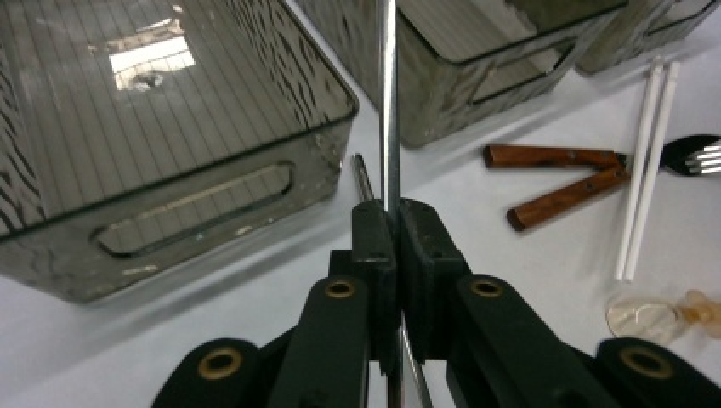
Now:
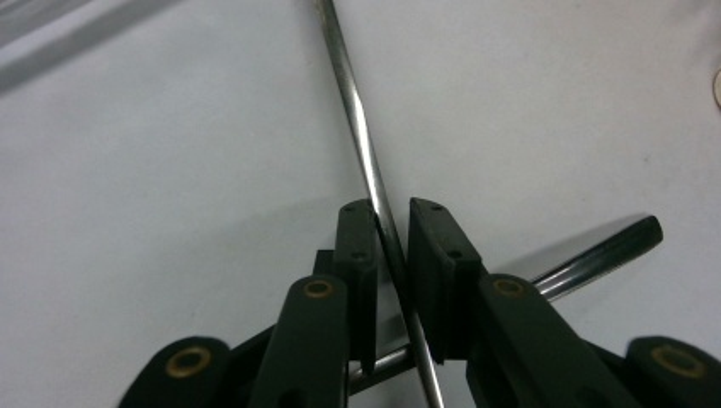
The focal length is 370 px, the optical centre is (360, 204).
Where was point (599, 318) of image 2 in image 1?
out of view
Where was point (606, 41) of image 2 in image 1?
[543, 288]
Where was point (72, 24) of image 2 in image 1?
[246, 264]
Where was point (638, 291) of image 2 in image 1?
out of view
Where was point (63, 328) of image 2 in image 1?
out of view
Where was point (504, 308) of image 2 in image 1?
on the gripper
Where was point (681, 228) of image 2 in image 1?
out of view
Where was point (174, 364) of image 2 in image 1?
on the gripper
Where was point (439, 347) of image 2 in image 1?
on the gripper
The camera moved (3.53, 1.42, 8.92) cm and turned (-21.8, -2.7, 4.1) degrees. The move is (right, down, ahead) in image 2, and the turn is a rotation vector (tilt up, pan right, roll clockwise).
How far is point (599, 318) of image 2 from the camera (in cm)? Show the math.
Match in image 1: out of view, so can't triangulate
Depth ≈ 11.5 cm
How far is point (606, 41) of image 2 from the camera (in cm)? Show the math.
Match in image 1: (543, 288)
Lens distortion: small
Without the rotation = (543, 288) rotated by (21.8, 2.7, -4.1) degrees = (565, 131)
Parallax in y = 131 - 41 = 90 px
Pixels from centre = 131 - 204 = -73 px
Depth = (focal length * move down - pixels from centre * move ahead) / parallax = (370 * 1.42 - (-73) * 8.92) / 90 = (525.4 - (-651.16)) / 90 = 1176.56 / 90 = 13.1 cm
